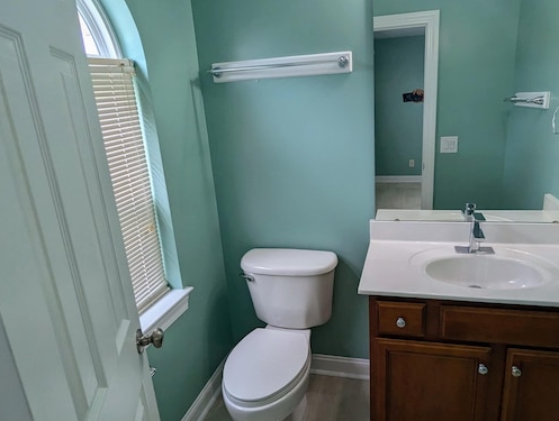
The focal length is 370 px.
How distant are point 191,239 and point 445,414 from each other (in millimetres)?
1323

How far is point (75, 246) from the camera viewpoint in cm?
70

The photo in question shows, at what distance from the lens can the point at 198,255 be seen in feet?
6.19

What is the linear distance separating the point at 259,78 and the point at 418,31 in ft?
2.43

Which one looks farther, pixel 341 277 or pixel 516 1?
pixel 341 277

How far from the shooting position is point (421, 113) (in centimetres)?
163

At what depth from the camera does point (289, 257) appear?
1.88 m

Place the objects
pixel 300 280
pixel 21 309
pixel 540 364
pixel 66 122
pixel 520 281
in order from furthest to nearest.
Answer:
pixel 300 280 > pixel 520 281 > pixel 540 364 > pixel 66 122 > pixel 21 309

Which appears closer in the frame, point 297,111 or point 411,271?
point 411,271

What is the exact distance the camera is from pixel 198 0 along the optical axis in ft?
5.89

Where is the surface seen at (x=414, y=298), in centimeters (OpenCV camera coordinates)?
(48, 31, 127)

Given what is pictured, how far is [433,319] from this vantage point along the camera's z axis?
1278 millimetres

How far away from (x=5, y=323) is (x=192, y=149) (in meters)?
1.42

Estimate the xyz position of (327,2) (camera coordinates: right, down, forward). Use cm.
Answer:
(22, -91, 163)

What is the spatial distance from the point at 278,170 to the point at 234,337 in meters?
1.08

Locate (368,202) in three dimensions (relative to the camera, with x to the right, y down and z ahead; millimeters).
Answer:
(441, -38, 1796)

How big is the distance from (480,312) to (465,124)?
0.83 meters

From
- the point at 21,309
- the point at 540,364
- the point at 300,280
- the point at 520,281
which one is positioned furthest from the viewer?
the point at 300,280

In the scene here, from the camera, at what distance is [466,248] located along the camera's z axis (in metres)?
1.59

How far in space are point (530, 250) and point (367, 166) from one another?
0.80 meters

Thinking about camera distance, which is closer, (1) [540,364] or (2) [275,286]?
(1) [540,364]

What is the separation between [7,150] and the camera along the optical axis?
1.77ft

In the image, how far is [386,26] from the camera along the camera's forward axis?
5.21 ft
